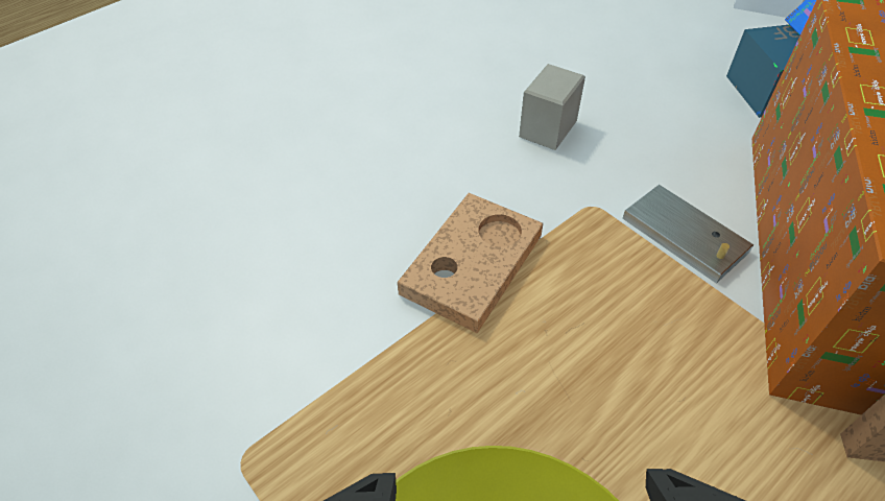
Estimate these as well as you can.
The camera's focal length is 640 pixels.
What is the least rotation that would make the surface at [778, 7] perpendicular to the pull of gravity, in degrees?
90
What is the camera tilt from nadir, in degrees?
40
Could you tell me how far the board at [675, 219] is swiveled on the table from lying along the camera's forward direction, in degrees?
40
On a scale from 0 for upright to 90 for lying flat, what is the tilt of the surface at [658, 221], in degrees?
90
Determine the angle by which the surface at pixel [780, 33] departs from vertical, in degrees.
90
